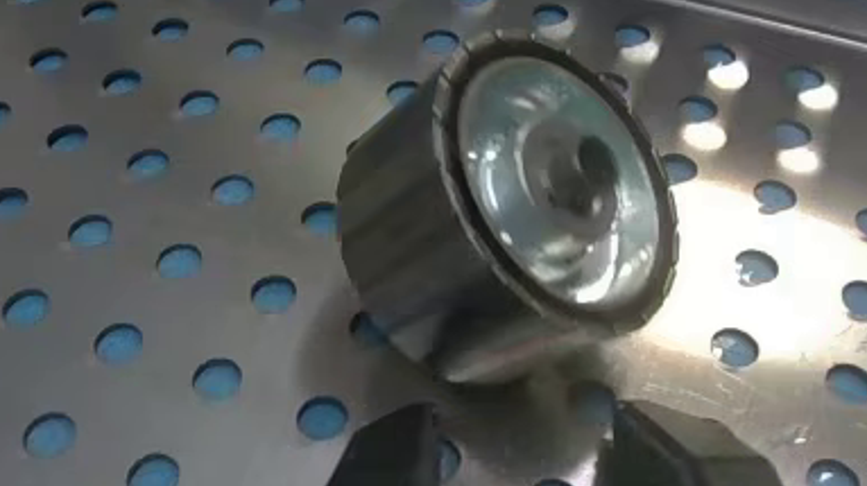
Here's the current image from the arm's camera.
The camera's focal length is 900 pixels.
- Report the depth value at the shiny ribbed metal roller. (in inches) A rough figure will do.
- 4 in
